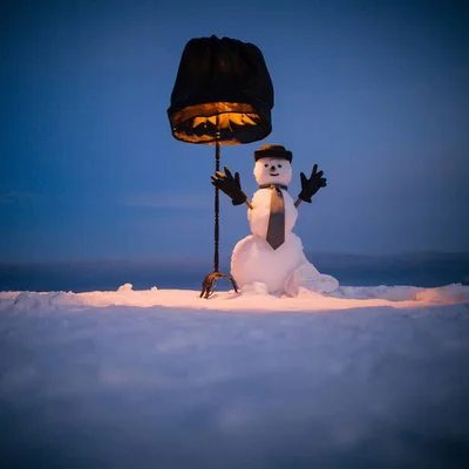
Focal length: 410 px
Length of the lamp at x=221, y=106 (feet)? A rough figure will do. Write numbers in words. five feet
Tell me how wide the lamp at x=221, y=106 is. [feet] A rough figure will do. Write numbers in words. two feet
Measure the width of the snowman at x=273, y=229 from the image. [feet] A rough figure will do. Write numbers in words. two feet
